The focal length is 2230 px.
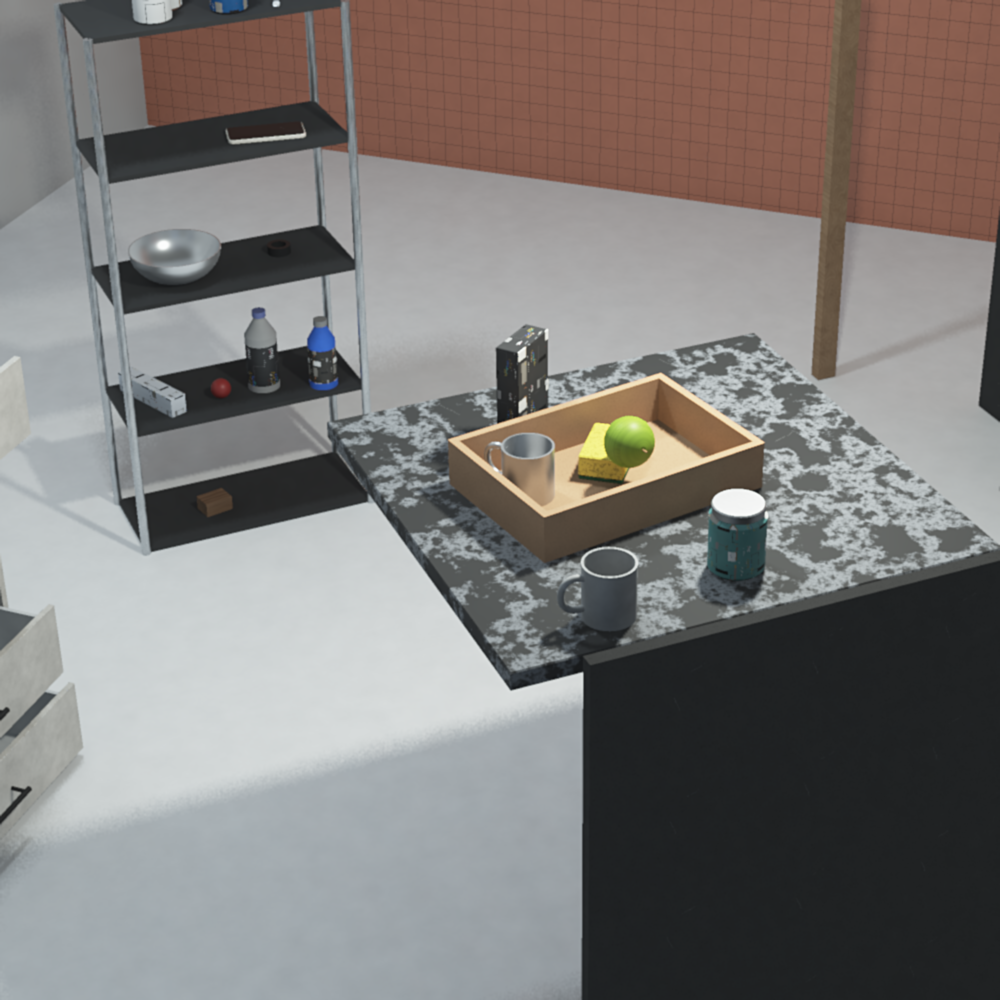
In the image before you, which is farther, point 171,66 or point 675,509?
point 171,66

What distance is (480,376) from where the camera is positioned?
216.70 inches

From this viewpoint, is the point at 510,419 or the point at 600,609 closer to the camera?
the point at 600,609

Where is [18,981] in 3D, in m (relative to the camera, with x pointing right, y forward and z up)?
(-0.797, 3.686, -0.797)

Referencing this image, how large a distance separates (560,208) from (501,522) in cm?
332.2

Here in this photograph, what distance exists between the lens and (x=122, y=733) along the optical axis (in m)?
4.268

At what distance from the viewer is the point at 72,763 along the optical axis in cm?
418.9

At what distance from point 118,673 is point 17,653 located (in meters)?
0.498

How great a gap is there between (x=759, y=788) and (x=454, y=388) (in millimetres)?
2792

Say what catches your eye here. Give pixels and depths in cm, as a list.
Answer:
- jar (737, 535): 301.1 cm
- mug (605, 589): 292.2 cm

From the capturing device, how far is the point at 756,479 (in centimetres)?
325.7

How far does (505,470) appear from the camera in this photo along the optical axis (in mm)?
3211

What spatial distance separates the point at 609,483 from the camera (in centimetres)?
328.0

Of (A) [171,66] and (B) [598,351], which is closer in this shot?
(B) [598,351]

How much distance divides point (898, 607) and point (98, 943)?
168.5 centimetres

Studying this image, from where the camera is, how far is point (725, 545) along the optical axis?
3.024 metres

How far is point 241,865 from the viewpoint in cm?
393.0

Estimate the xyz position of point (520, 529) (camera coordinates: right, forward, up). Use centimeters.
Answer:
(2.9, 313.5, -4.2)
